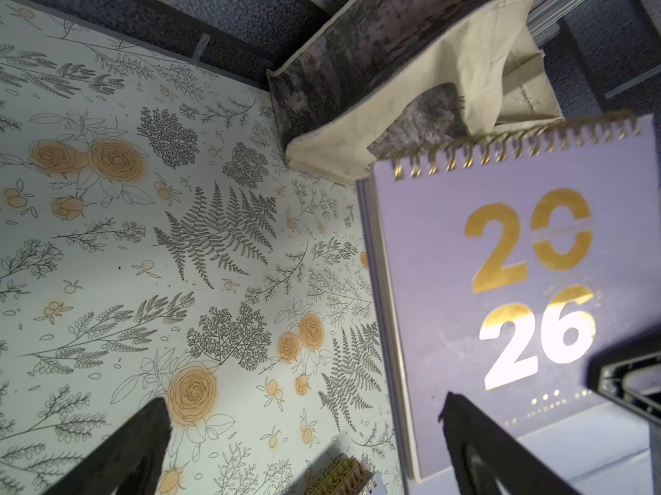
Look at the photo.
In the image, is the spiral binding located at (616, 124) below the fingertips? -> no
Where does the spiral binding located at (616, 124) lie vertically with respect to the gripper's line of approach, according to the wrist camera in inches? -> up 3.0 in
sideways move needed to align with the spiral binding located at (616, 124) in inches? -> right 6.0 in
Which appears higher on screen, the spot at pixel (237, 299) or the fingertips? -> the spot at pixel (237, 299)
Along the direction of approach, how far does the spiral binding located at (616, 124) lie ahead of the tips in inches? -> around 3.4 in
